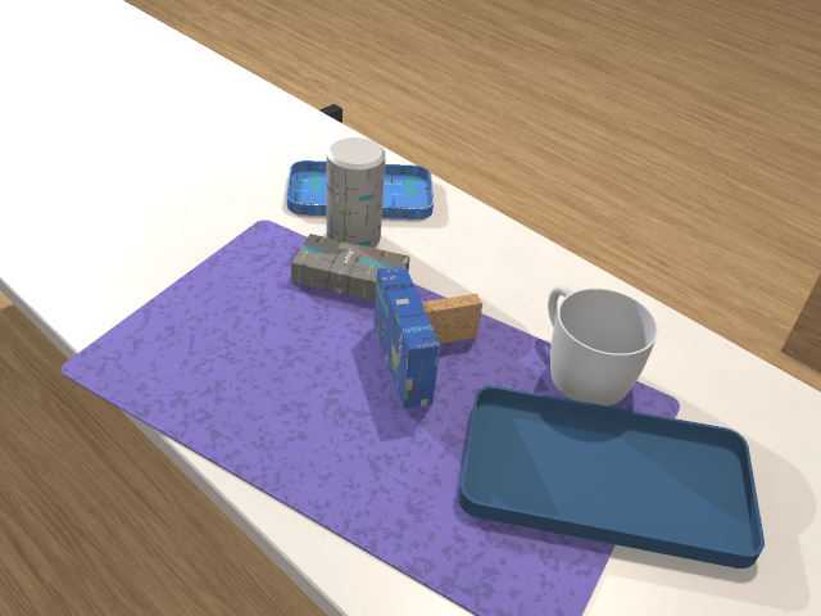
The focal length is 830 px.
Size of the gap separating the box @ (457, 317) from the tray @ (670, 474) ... 85 millimetres
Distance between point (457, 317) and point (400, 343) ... 100 millimetres
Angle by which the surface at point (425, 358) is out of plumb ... 0°
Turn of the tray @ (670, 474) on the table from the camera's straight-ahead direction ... 83°
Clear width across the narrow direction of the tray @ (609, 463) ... 136 millimetres
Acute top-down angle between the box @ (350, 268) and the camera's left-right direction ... 15°
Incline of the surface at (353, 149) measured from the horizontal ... 0°
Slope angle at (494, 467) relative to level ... 0°
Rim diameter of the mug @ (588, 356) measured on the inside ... 93 millimetres
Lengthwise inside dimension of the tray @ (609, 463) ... 254 millimetres
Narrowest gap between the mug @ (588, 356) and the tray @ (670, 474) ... 10 millimetres
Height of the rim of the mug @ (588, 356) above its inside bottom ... 75 millimetres
